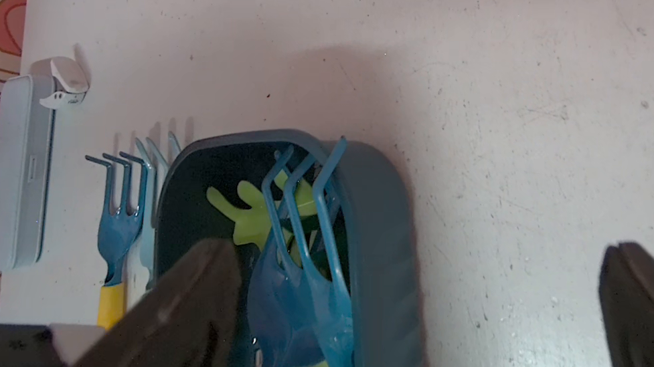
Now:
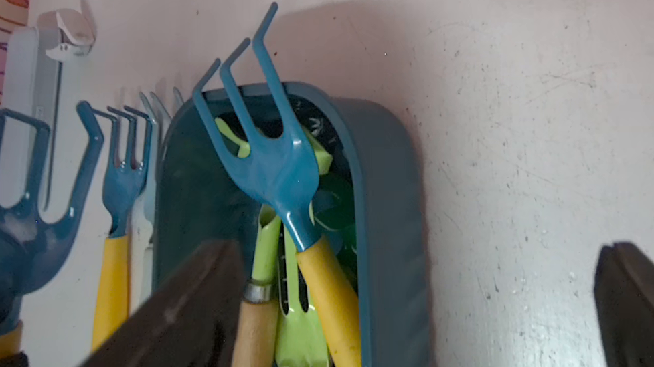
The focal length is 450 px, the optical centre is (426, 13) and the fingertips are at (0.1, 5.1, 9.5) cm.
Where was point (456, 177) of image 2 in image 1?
[444, 210]
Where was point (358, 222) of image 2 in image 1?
[351, 257]
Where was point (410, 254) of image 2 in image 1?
[403, 290]
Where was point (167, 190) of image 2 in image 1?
[164, 235]
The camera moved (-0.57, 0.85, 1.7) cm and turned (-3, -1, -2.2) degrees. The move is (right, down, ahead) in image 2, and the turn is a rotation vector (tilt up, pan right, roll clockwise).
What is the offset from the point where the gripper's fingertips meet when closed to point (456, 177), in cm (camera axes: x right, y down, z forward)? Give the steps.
In image 1: (444, 210)
Lens distortion: small
Without the rotation = (444, 210) rotated by (3, 1, 2.2) degrees = (444, 183)
Disparity in x = 444 - 456 = -12 px
Pixels from centre = 444 - 426 = 18 px
Depth = (focal length · move right - pixels from centre · move ahead) / disparity = (450 · (-0.57) - 18 · 1.7) / (-12) = (-256.5 - 30.6) / (-12) = -287.1 / (-12) = 23.9 cm
Right of the camera ≈ 1.6 cm
Down from the camera ≈ 8.1 cm
From the fingertips = (right, down, depth) - fingertips = (1.6, 8.1, 23.9) - (0.1, 5.1, 9.5) = (1.5, 3.0, 14.4) cm
Is that point where the fingertips would close? no
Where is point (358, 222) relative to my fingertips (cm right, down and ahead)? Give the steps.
In image 1: (351, 257)
Lens distortion: small
Without the rotation = (351, 257) rotated by (3, 1, 2.2) degrees = (352, 224)
Disparity in x = 352 - 358 = -6 px, too small to triangulate
Depth by eye ≈ 18.8 cm
Right of the camera ≈ -2.8 cm
Down from the camera ≈ 8.1 cm
From the fingertips = (right, down, depth) - fingertips = (-2.8, 8.1, 18.8) - (0.1, 5.1, 9.5) = (-2.9, 3.0, 9.3) cm
Is that point where the fingertips would close? no
